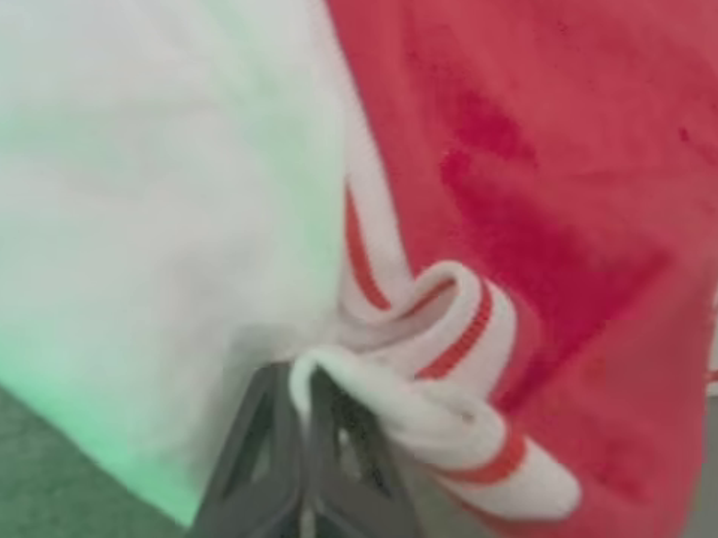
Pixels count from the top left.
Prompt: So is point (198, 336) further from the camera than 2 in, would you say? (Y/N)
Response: Y

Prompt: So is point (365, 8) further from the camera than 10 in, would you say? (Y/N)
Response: N

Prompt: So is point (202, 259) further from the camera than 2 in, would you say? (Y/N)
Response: Y

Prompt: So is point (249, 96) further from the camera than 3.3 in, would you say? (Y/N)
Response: Y

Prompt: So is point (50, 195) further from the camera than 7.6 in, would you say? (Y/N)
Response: N

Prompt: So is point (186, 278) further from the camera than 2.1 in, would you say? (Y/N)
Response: Y

